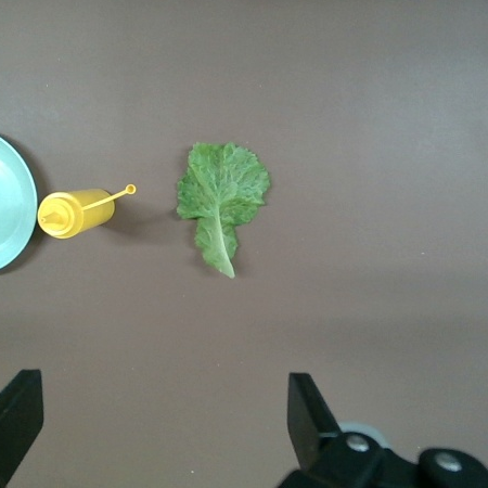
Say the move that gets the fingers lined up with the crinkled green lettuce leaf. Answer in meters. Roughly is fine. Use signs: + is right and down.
0.05, -0.06
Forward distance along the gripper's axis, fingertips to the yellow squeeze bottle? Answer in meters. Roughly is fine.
0.26
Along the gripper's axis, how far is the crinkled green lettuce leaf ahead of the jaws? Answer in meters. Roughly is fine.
0.38
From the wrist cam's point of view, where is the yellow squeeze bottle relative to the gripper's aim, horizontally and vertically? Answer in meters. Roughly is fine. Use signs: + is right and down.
-0.11, -0.05
